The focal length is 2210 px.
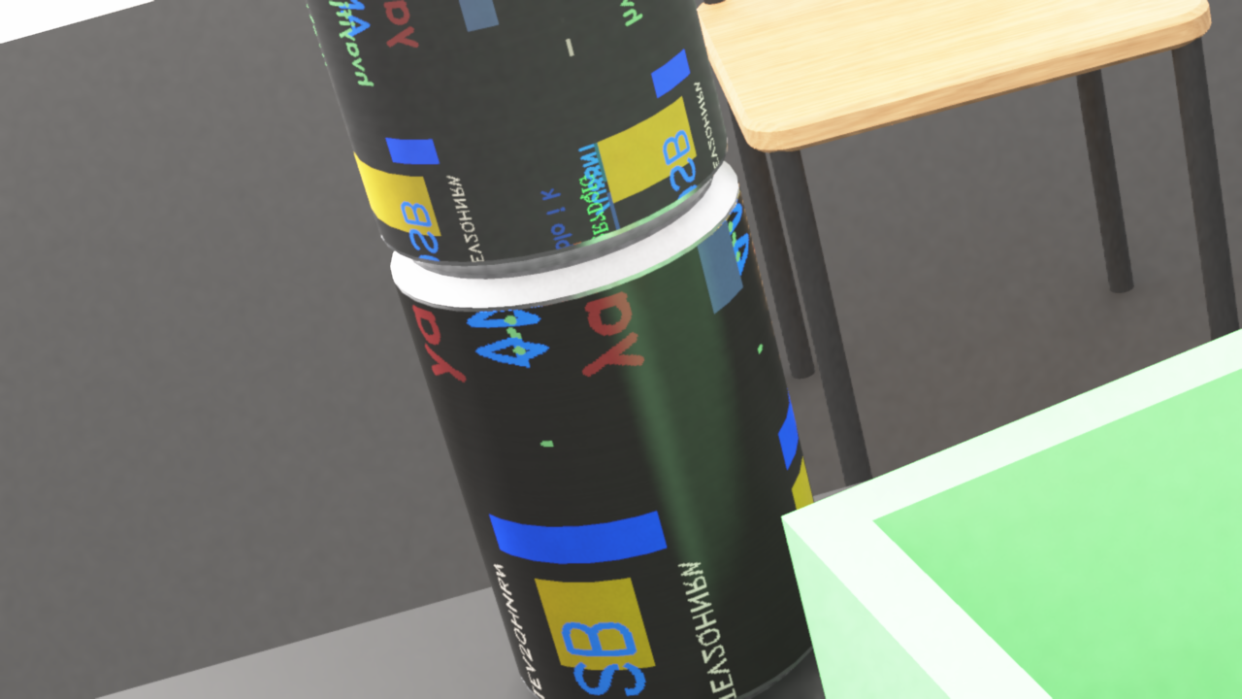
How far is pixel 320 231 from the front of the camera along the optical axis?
3311 millimetres

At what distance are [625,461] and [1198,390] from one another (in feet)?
0.369

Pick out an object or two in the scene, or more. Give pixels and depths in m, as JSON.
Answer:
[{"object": "can", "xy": [626, 457], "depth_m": 0.441}]

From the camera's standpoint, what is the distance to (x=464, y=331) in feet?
1.426

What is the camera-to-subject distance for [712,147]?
438mm

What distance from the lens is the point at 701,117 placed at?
17.05 inches

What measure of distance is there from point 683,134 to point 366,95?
0.201 feet

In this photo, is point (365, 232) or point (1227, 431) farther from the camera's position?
point (365, 232)

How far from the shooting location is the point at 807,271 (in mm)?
2063

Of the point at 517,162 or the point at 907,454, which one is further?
the point at 907,454

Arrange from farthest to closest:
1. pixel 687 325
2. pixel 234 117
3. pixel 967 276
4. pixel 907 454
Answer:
pixel 234 117 > pixel 967 276 > pixel 907 454 > pixel 687 325

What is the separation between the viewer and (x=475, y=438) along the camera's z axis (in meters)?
0.450

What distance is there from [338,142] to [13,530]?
1.149 metres

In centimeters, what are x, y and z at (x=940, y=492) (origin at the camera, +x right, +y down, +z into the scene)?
(5.6, 2.5, 38.9)

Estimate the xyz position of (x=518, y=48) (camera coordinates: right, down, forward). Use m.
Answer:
(-0.019, -0.055, 0.404)

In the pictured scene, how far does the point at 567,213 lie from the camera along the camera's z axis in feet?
1.376

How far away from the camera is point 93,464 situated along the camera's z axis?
109.90 inches

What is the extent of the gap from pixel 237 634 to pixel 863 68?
892 millimetres
